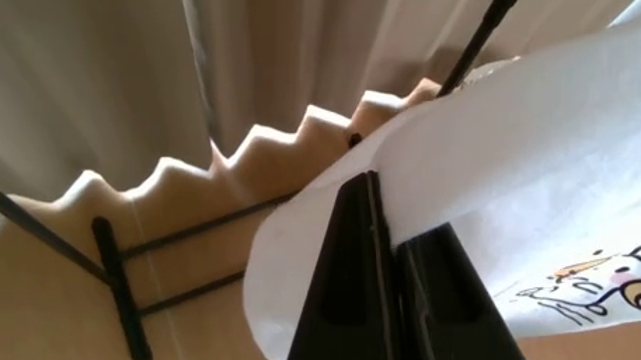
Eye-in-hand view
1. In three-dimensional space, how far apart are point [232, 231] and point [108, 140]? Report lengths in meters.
0.379 meters.
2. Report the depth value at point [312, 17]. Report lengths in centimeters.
95.1 centimeters.
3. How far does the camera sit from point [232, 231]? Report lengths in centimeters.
124.4 centimeters.
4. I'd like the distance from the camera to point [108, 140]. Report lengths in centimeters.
105.2 centimeters.
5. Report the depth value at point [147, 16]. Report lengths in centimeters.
77.0 centimeters.
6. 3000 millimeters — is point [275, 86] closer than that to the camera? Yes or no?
Yes.
